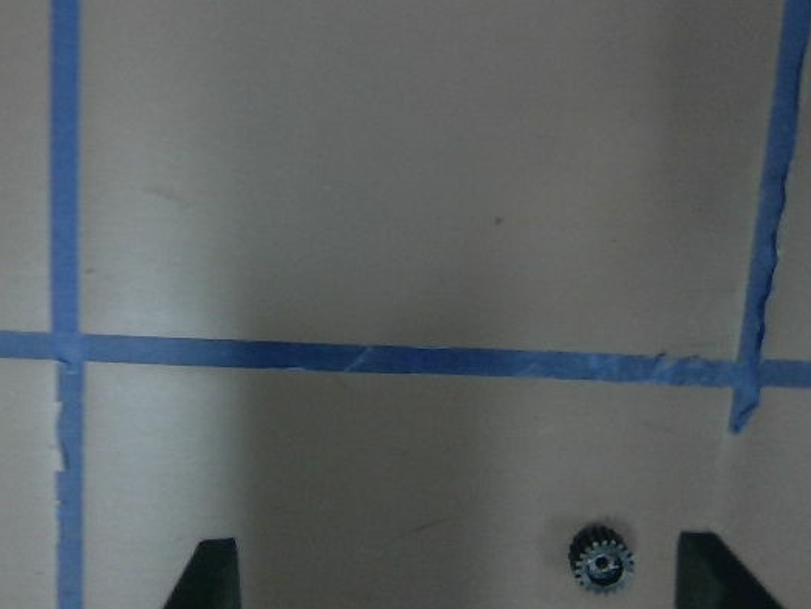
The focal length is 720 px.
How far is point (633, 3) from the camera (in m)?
0.239
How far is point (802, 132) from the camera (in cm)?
24.5
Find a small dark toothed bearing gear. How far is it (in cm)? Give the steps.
Pixel: (601, 560)
Opposite edges: (581, 532), (618, 588)
Size in pixels = √((618 − 581)² + (588 − 532)²) = 67 px
Physical size ≈ 2.4 cm
Depth = focal length × physical size ÷ size in pixels = 720 × 2.4 ÷ 67 = 25.8 cm
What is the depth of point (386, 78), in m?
0.243
